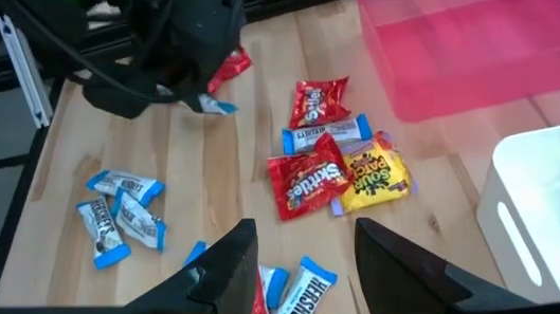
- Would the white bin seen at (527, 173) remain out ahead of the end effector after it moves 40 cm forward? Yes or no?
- No.
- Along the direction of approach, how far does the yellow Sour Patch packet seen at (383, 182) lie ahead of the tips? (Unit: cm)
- 19.9 cm.
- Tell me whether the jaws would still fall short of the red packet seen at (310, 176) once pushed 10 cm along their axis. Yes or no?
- Yes.
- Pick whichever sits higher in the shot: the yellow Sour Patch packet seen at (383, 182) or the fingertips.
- The yellow Sour Patch packet seen at (383, 182).
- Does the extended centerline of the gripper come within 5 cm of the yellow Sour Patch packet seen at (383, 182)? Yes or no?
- No.
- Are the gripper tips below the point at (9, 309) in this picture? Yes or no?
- No.
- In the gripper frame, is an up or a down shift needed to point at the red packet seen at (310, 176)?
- Down.
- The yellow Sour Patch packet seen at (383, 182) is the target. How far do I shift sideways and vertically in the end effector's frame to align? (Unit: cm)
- 8.3 cm right, 5.8 cm down.
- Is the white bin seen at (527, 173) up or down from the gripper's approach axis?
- Down.
